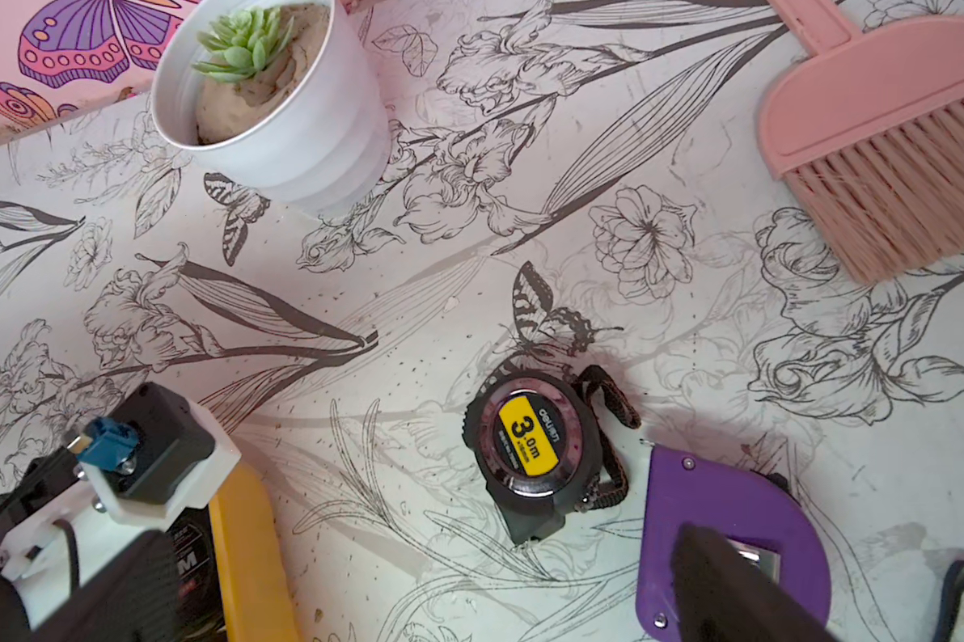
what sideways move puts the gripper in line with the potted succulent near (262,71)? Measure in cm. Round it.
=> Just about 10 cm to the left.
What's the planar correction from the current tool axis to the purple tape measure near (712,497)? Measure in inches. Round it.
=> Shift 5 in to the right and 4 in down.
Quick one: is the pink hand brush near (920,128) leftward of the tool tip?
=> no
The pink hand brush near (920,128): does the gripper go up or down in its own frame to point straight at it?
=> To aim directly at the pink hand brush near (920,128), the end effector must shift, in its own frame, up.
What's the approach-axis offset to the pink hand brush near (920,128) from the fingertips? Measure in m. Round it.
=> Approximately 0.20 m.
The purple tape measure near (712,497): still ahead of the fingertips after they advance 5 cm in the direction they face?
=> yes
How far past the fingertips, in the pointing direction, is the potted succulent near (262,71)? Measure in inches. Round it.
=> About 10 in along the axis.
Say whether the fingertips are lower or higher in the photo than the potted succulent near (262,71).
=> The fingertips are lower in the photo.
